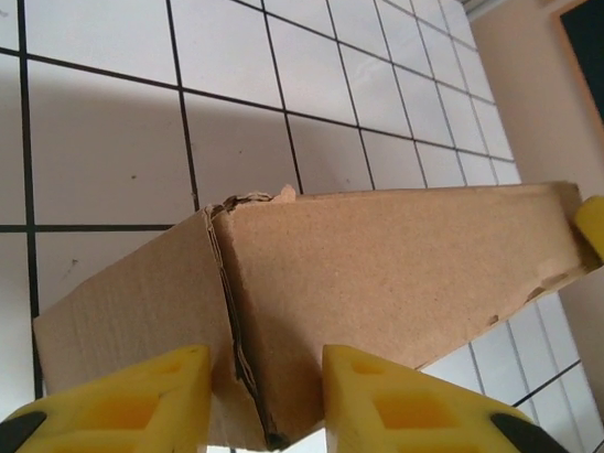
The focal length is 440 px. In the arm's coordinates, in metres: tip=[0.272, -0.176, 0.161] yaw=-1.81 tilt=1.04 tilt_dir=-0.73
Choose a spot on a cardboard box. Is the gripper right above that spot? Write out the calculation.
Cardboard box: pixel (400, 274)
Going straight down, the gripper lands at: (264, 367)
Error right in the image ≈ 0.049 m
Error up in the image ≈ 0.027 m
Image right, in the arm's axes = (cos(yaw), sin(yaw)) = (cos(-1.81), sin(-1.81)) = (-0.237, -0.972)
Image up, in the arm's axes = (-sin(yaw), cos(yaw)) = (0.972, -0.237)
Move = error right × image right + error up × image up = 0.049 × (-0.237, -0.972) + 0.027 × (0.972, -0.237) = (0.015, -0.054) m
Goal = tip + move = (0.272, -0.176) + (0.015, -0.054) = (0.287, -0.230) m
Length of the move = √(0.015² + (-0.054)²) = 0.056 m
Lined up (within 0.02 m)? 0.056 ≥ 0.02, so no
